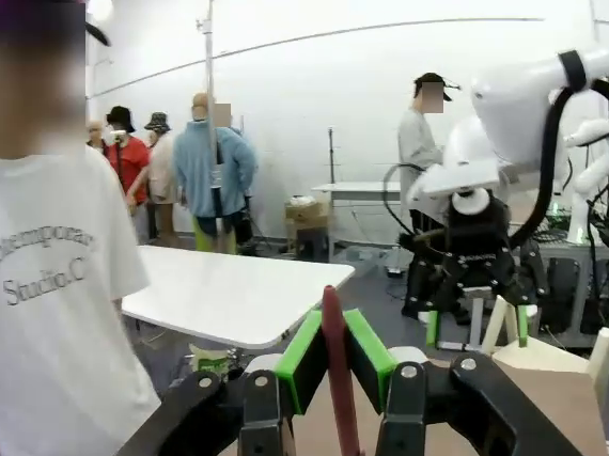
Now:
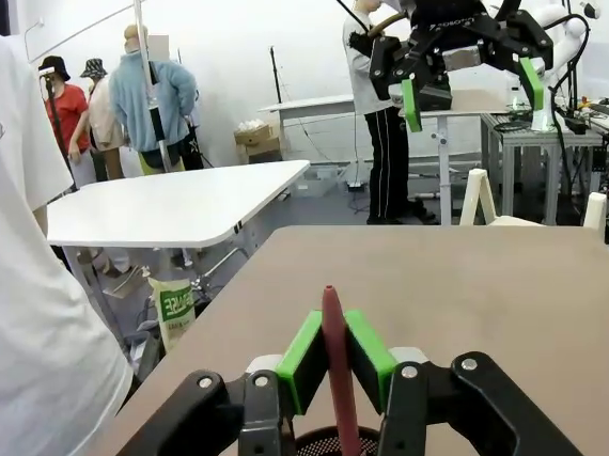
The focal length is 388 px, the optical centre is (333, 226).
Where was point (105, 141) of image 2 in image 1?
[161, 195]
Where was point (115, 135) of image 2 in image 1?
[172, 191]
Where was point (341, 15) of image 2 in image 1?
[399, 102]
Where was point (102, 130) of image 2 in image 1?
[158, 184]
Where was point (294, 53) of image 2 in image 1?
[350, 135]
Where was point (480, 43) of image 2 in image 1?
[491, 281]
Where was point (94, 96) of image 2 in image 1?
[155, 150]
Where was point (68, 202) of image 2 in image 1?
hidden
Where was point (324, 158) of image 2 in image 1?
[367, 239]
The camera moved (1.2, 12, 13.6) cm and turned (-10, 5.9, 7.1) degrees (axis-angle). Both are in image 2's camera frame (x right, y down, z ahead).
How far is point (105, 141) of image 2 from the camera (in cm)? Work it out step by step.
In image 1: (161, 195)
Lens distortion: too large to triangulate
Estimated depth ≈ 296.0 cm
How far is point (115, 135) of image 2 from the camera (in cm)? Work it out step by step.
In image 1: (172, 191)
Lens distortion: too large to triangulate
Estimated depth ≈ 300.6 cm
